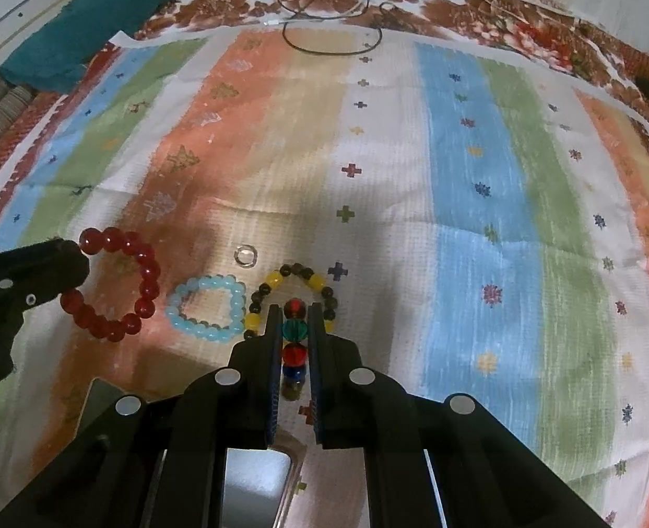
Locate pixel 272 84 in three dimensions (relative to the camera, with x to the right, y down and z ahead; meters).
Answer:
(-0.068, -0.245, 0.389)

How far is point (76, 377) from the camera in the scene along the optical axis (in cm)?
20.8

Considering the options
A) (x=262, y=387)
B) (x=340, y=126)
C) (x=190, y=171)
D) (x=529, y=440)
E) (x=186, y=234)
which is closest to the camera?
(x=262, y=387)

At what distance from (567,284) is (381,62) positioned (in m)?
0.40

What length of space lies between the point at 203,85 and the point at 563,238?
51.1cm

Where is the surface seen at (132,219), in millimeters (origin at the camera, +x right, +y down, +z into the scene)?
(-200, -44, 292)

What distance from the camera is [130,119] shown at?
0.37m

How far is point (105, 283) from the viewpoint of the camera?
258 millimetres

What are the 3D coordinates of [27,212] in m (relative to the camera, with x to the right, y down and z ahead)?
(-0.416, -0.063, 0.304)

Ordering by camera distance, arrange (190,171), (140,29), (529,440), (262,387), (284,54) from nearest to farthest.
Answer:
1. (262,387)
2. (529,440)
3. (190,171)
4. (284,54)
5. (140,29)

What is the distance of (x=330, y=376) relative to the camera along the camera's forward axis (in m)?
0.08

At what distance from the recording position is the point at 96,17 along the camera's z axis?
0.44 metres

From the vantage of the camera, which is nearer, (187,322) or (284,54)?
(187,322)

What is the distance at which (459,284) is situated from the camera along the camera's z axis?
0.26 m

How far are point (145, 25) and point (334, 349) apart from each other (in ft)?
2.81

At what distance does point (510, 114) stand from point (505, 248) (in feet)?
0.79

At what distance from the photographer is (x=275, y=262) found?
276 mm

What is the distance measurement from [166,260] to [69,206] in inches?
7.25

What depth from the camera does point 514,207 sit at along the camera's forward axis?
294 mm

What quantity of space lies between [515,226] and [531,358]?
0.13m

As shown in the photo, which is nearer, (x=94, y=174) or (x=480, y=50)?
(x=94, y=174)

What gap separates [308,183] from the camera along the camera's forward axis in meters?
0.31

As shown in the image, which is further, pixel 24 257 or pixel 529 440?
pixel 529 440
